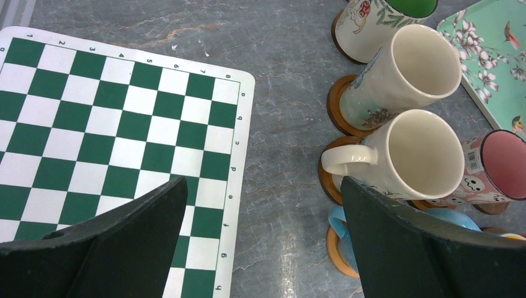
If the image were mirrored left-to-right, which side would the small white cup at pixel (406, 161) be on relative to the pink cup at pixel (494, 179), right or left?
Options: left | right
right
On a mirror-reversed display of this view, which side of the small white cup at pixel (406, 161) would the pink cup at pixel (494, 179) show up on, right or left?
Options: left | right
left
